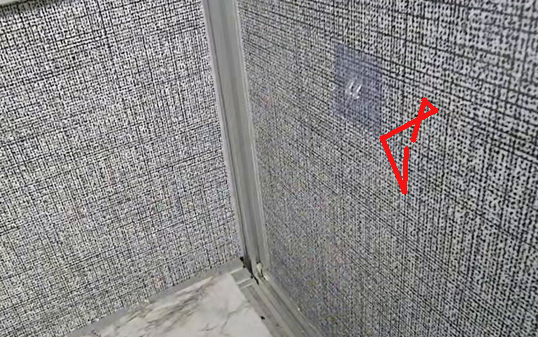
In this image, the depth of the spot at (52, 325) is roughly 0.704 m.
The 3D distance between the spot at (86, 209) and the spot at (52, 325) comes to 0.196 m.
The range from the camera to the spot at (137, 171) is 0.690 m.
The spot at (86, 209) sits 0.671 m from the camera.
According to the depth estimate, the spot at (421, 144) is 0.387 m from the camera.
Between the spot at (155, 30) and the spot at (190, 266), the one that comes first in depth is the spot at (155, 30).
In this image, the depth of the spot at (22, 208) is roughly 0.625 m.
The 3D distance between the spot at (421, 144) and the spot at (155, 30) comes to 0.398 m.
